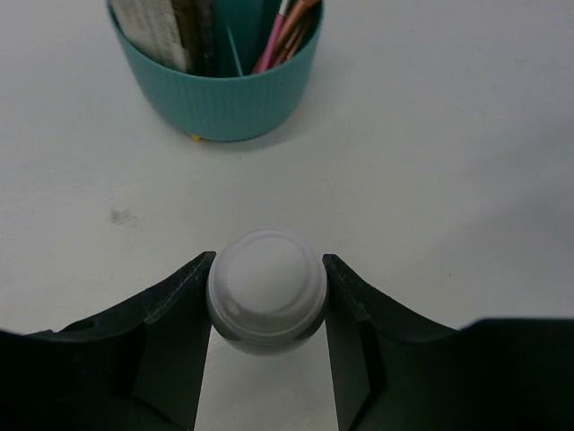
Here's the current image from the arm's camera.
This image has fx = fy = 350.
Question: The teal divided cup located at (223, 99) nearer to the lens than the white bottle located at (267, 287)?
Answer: No

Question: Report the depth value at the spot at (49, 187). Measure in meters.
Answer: Around 0.278 m

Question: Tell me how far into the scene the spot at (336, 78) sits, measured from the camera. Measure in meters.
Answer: Around 0.347 m

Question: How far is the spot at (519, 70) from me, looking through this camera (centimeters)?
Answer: Around 38.0 cm

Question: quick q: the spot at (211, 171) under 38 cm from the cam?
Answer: Yes

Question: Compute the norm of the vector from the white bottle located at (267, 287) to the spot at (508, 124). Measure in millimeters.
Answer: Around 356 mm

